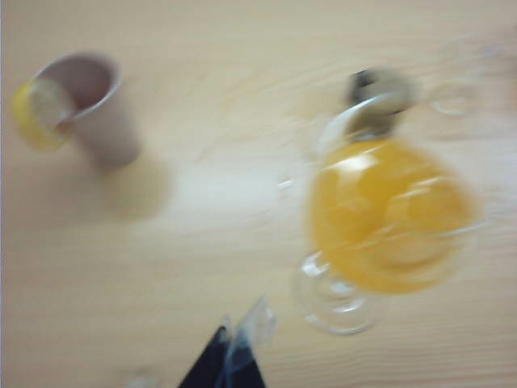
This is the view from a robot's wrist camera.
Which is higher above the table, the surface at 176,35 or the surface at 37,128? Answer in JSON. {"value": "surface at 37,128"}
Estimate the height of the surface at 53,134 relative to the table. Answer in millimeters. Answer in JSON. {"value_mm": 83}
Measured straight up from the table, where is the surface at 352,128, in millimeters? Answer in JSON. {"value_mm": 15}
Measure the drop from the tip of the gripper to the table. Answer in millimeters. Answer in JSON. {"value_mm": 208}
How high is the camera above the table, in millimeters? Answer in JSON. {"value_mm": 309}
